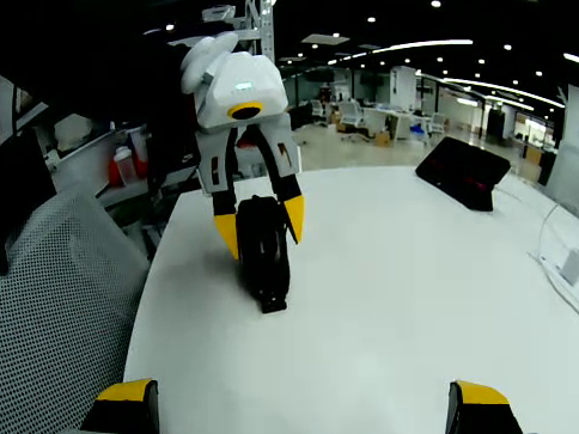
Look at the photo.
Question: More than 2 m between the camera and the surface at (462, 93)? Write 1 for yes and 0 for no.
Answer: 1

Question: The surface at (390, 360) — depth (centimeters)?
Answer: 17.1 cm

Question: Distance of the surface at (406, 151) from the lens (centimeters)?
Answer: 351.3 cm

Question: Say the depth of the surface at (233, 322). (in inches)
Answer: 8.7 in

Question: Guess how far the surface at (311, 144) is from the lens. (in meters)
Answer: 3.833 m

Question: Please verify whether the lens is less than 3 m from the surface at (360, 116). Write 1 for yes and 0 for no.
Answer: 0

